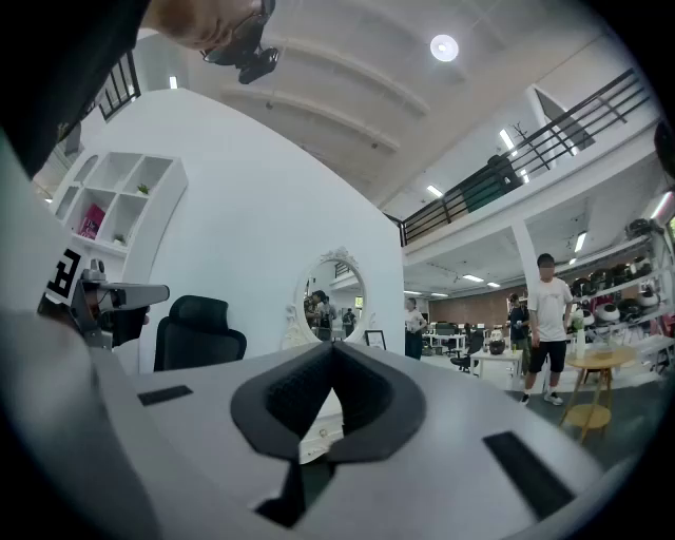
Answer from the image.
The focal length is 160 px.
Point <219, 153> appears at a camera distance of 98 centimeters.
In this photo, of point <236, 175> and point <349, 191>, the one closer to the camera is point <236, 175>.
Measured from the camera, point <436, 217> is 317 centimeters away.
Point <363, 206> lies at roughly 145 centimeters from the camera.
